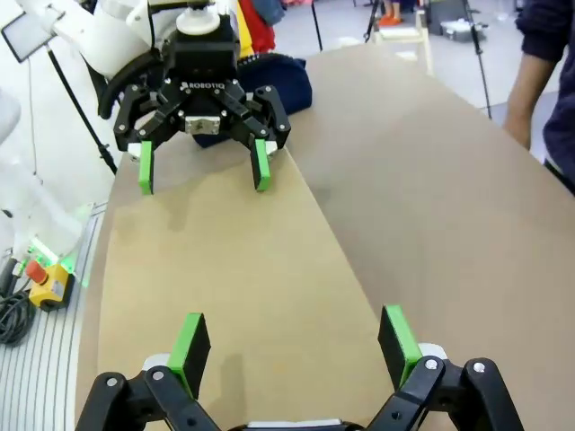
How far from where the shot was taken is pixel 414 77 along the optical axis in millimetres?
513

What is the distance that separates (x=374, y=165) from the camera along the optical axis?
37.8 centimetres

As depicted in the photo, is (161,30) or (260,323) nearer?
(260,323)

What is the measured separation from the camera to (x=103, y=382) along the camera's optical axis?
3.36 inches

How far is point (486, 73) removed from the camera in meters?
2.001

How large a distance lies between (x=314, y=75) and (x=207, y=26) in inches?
15.33

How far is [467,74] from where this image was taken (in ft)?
6.895

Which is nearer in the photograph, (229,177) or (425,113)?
(229,177)

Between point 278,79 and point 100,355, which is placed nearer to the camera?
point 100,355

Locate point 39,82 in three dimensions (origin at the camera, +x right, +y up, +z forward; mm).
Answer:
(-659, 374, 625)

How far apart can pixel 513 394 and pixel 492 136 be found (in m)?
0.326

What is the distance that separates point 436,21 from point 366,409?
3728 mm

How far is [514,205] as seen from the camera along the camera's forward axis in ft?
0.946

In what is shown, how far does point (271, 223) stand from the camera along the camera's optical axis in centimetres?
23.7

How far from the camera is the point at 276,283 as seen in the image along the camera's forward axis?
20.1 cm

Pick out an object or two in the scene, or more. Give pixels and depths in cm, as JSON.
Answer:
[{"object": "navy pouch", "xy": [274, 75], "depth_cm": 46.7}]

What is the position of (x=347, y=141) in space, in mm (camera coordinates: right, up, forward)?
(80, 109, 423)
